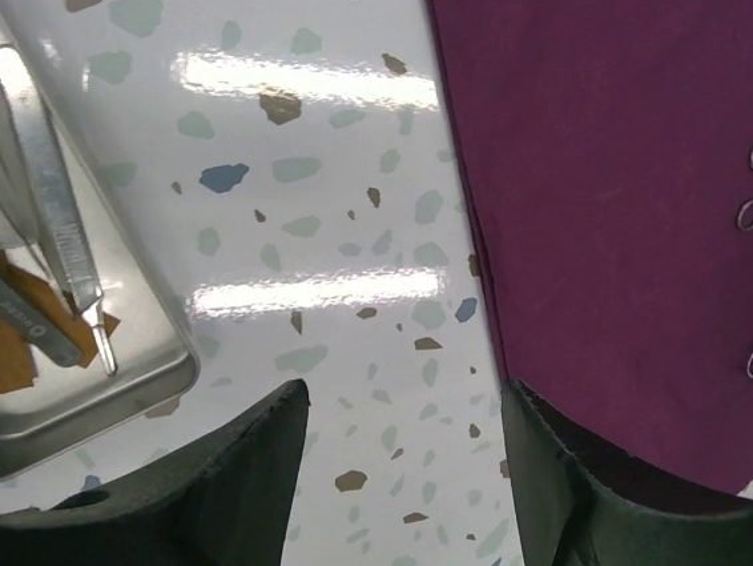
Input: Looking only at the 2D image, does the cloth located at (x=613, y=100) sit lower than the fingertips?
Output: no
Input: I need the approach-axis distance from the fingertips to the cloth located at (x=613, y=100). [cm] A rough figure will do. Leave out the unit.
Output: 20
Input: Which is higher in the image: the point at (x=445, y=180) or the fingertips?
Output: the point at (x=445, y=180)
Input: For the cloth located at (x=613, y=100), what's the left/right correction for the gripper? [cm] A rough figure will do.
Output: right 11
